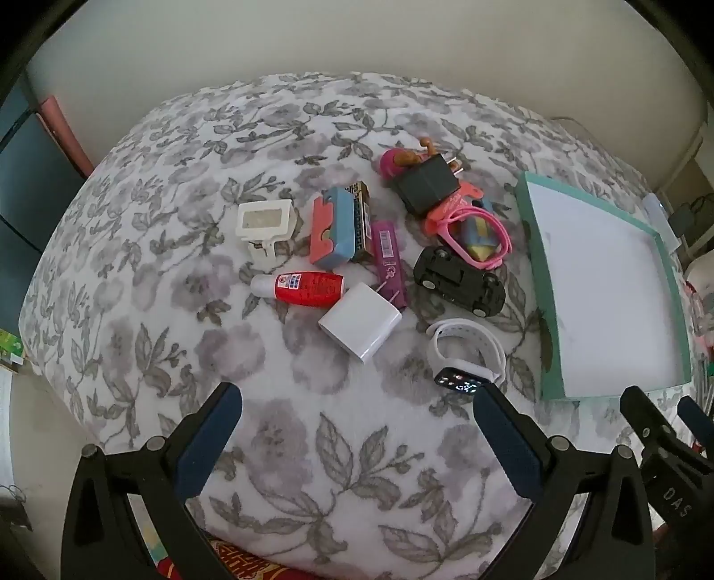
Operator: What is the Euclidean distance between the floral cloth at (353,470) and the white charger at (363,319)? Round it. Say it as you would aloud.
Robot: Eleven centimetres.
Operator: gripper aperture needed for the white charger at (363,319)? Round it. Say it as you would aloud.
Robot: Four centimetres.
